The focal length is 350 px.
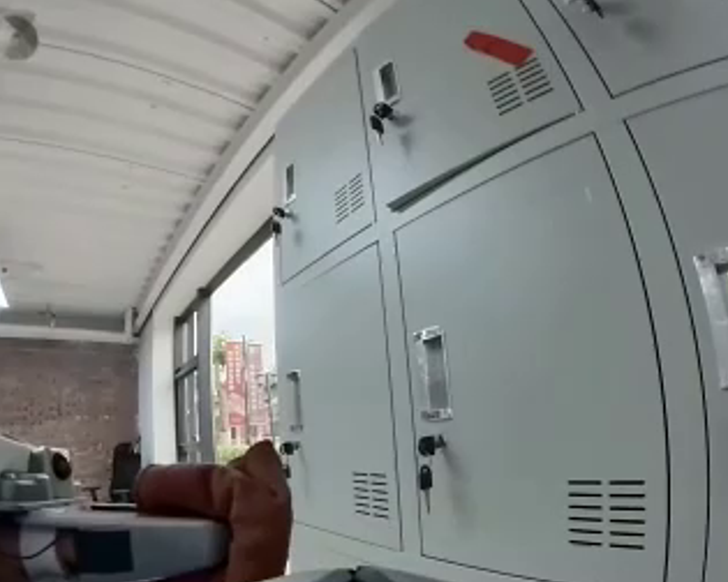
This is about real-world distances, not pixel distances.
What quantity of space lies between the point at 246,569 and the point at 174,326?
4.509 metres

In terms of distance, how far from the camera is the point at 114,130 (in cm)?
187.2

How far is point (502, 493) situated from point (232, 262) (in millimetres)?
3116

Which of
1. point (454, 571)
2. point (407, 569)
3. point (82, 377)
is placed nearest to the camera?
point (454, 571)

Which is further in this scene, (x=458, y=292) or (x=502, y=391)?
(x=458, y=292)

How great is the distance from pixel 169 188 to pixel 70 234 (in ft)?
3.597

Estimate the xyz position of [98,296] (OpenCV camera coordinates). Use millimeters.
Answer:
(-3190, -110, 3701)

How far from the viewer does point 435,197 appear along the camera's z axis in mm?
447

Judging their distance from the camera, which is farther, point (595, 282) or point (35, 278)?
point (35, 278)

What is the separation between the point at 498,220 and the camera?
375mm

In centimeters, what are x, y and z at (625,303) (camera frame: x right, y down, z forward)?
(22.0, -0.1, 26.3)

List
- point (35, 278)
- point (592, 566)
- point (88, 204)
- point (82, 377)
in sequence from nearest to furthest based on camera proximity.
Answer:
point (592, 566)
point (88, 204)
point (35, 278)
point (82, 377)

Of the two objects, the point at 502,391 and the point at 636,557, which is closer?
the point at 636,557

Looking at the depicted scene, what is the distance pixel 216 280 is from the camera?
337.8 cm

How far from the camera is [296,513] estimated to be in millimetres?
517

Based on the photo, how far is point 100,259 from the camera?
121.19 inches

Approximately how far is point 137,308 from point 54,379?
145.2cm

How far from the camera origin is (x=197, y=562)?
0.110m

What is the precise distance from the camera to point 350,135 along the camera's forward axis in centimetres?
61.7

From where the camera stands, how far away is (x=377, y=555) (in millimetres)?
375

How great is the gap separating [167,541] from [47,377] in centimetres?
524.6

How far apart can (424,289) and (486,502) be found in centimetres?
25.4

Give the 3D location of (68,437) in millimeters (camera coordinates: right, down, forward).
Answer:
(-3814, 1608, 3355)
